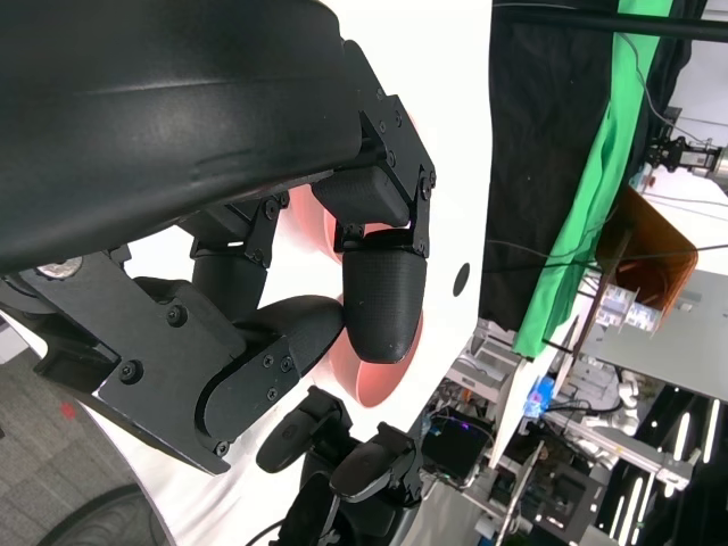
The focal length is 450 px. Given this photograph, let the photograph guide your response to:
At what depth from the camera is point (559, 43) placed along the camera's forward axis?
69.4cm

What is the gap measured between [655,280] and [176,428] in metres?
1.084

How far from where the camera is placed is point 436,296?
2.066 feet

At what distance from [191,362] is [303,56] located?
0.200ft

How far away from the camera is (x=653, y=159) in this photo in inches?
43.07

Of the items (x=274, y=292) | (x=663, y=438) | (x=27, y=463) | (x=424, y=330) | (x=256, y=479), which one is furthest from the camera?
(x=663, y=438)

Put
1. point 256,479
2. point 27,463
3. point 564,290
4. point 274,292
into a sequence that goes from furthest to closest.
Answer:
point 564,290, point 27,463, point 256,479, point 274,292

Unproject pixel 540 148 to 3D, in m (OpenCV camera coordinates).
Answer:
(0.300, -0.219, 0.789)

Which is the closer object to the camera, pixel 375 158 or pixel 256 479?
pixel 375 158

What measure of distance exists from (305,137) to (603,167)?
852 mm

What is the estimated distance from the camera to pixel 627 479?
10.201 ft

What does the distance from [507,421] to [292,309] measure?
1.303 metres

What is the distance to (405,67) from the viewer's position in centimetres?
39.9

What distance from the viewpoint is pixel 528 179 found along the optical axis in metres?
0.831

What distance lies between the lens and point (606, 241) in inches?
42.14

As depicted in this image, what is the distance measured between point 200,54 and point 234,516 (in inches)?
17.50

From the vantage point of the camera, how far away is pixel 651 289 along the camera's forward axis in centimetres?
95.6

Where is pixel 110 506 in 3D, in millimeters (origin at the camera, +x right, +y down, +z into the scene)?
(-507, 458, 873)

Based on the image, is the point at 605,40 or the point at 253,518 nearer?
the point at 253,518

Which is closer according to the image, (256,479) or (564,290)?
(256,479)

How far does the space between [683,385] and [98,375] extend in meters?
1.412

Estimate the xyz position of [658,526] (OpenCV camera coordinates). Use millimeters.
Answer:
(1960, 1725, 3038)

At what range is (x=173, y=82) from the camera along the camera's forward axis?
0.198 ft
